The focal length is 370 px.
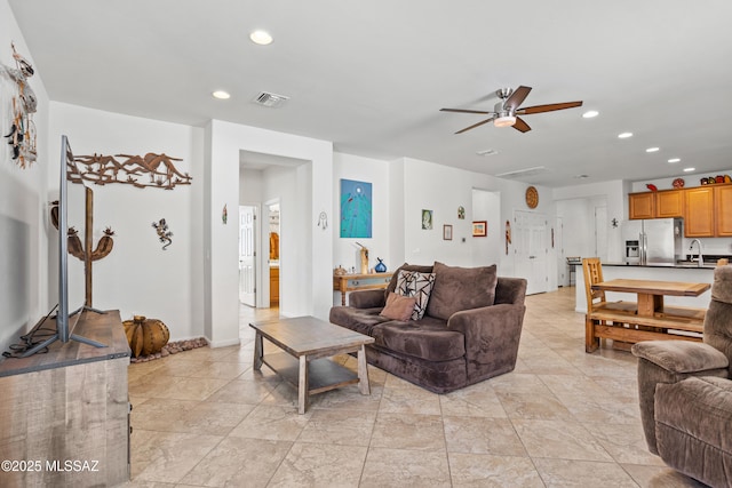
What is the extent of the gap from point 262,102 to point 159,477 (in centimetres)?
315

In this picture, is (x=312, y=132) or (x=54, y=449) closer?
(x=54, y=449)

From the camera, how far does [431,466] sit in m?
1.89

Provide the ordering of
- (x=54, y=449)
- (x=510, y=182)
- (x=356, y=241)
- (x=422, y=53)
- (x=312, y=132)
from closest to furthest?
(x=54, y=449)
(x=422, y=53)
(x=312, y=132)
(x=356, y=241)
(x=510, y=182)

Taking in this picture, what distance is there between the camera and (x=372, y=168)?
616cm

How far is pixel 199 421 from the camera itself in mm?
2408

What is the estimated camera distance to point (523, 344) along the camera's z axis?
4.20m

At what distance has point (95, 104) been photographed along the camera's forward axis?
3.74 m

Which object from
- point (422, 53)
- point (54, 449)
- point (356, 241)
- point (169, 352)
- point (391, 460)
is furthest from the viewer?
point (356, 241)

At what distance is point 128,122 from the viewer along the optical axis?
406 cm

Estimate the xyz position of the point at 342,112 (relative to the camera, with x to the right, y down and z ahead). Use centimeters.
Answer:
(-25, -142, 397)

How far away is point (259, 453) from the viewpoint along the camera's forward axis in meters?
2.03

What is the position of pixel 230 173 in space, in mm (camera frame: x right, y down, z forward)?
(-1561, -817, 4250)

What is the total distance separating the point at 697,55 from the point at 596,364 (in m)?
2.69

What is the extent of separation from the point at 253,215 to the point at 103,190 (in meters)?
3.08

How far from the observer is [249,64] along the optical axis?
2.93 m

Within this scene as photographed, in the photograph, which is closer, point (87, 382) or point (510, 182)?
point (87, 382)

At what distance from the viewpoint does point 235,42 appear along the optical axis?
8.59 ft

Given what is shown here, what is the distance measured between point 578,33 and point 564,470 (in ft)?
8.81

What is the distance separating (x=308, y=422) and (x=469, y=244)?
5328 mm

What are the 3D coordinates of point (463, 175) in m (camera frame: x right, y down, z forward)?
(1.84, -1.29, 6.95)

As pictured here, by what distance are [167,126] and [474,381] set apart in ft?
13.9

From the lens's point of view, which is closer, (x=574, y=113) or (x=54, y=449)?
(x=54, y=449)
